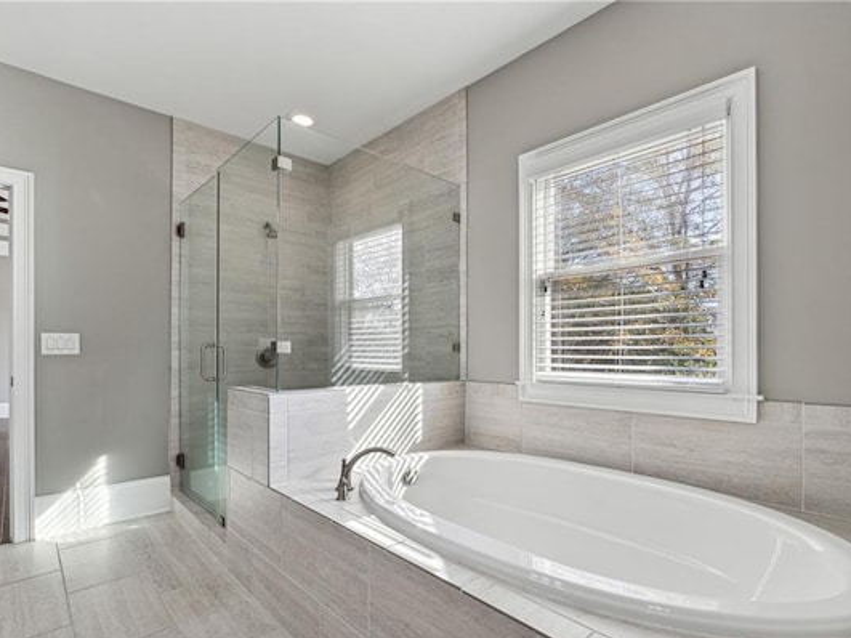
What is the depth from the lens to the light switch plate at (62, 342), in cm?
271.7
